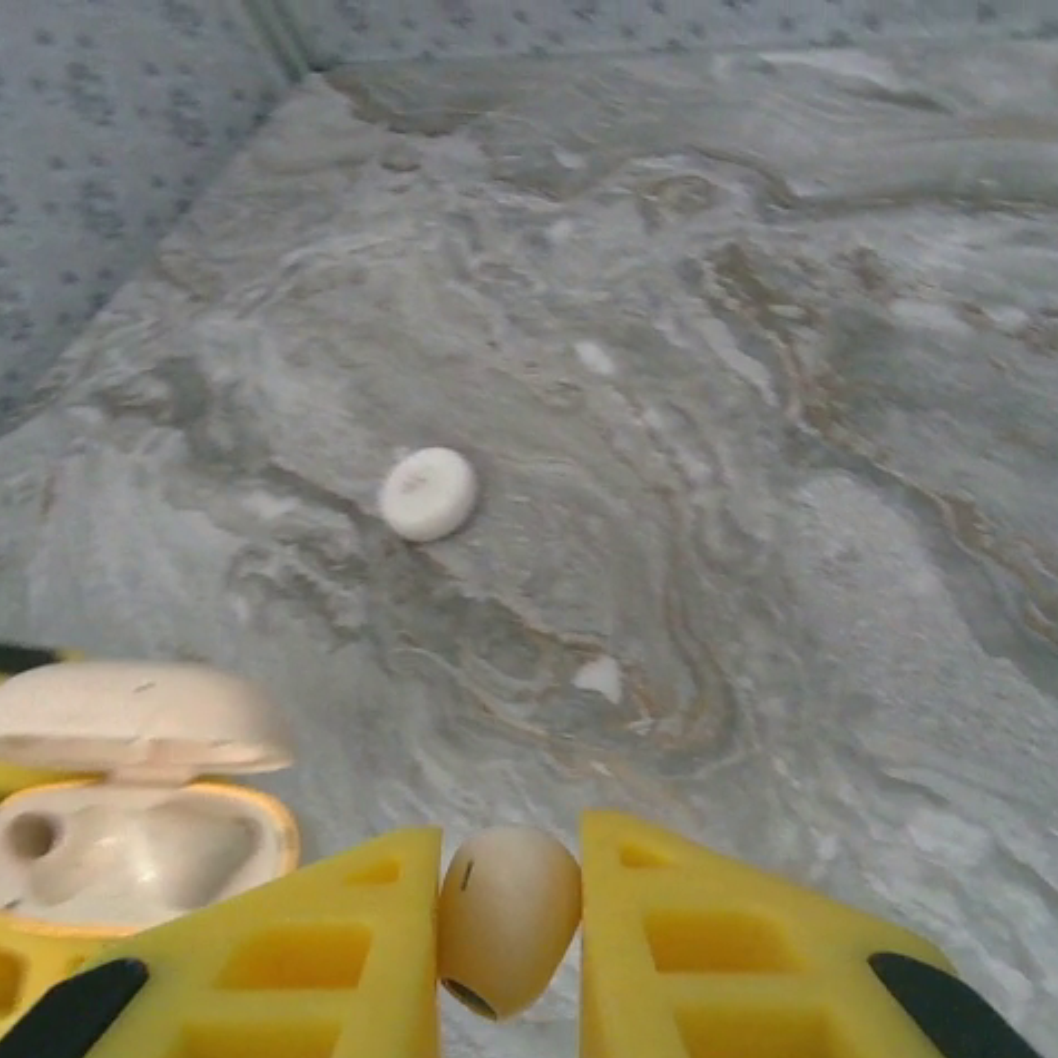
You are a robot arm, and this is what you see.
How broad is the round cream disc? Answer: 1.9 inches
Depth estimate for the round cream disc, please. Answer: 16.4 inches
